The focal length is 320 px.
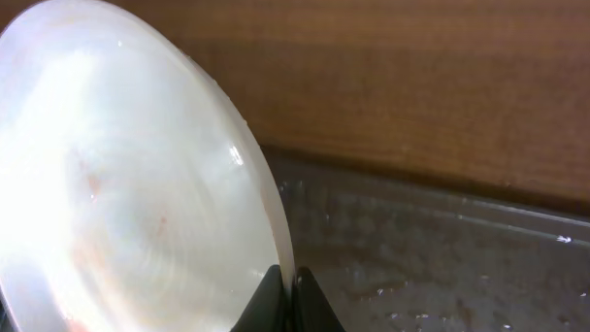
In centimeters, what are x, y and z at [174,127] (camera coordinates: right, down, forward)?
(-4.8, -1.5, 12.4)

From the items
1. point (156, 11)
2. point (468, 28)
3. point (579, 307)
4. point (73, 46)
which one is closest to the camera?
point (73, 46)

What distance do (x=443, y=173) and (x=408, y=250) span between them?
2.51 inches

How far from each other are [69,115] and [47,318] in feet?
0.365

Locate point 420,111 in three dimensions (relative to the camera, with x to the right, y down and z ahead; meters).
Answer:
(0.099, -0.043, 0.250)

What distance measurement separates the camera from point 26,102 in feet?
0.454

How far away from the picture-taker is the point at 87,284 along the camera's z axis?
0.524 feet

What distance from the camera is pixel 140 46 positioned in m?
0.115

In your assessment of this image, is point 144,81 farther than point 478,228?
No

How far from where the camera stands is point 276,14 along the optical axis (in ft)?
0.960

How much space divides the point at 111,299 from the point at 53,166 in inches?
2.85

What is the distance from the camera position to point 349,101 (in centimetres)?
26.2

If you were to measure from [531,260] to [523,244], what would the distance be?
1.1cm

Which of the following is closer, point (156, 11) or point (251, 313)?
point (251, 313)

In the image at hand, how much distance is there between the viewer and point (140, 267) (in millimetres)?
147

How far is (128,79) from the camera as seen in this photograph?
123 mm

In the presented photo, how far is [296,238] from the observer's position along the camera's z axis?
0.246m

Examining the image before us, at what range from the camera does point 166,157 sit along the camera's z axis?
0.427ft

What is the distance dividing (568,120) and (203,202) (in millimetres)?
259

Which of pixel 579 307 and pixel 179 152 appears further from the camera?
pixel 579 307

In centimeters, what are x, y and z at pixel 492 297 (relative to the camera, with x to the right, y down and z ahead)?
(13.3, 8.9, 21.3)

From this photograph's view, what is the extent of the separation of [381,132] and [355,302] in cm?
13.0

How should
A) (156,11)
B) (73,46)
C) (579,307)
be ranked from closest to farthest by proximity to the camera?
(73,46), (579,307), (156,11)
